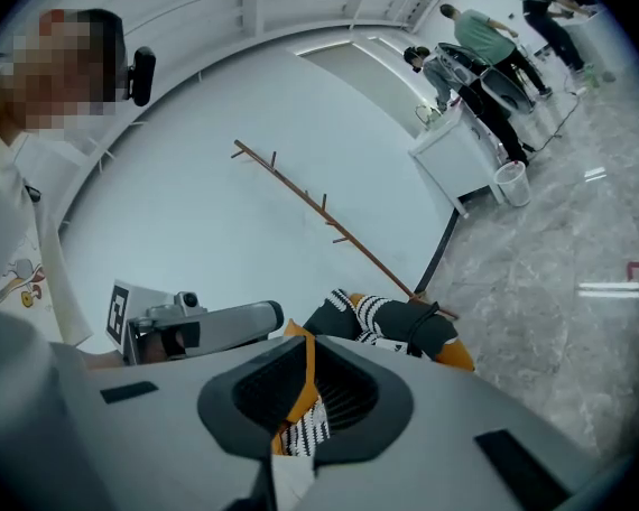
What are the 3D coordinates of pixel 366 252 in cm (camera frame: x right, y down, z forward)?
(27.6, -1.6, 99.1)

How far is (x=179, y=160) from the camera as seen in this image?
0.891 m

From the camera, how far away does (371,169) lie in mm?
1231

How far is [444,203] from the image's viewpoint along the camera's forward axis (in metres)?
1.412

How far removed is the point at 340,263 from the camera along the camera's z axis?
3.662 feet

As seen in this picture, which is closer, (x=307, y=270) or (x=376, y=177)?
(x=307, y=270)

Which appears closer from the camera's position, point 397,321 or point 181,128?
point 397,321

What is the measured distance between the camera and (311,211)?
109.1 centimetres

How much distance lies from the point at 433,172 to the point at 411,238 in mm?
713

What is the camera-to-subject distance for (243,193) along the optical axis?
0.994m

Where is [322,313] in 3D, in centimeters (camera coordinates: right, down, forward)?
(1.9, 35.3, 100.8)

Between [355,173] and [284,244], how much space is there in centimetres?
76.1

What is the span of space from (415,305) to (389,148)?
1.355 metres

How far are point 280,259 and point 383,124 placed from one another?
60.58 inches

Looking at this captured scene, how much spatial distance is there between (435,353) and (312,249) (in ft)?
2.751

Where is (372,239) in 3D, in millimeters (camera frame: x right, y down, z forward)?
(382, -116, 1188)

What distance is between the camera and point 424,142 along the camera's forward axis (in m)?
1.172

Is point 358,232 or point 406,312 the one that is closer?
point 406,312

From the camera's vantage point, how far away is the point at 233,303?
0.941m

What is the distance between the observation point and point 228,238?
0.958m

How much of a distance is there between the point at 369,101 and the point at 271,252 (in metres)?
1.734
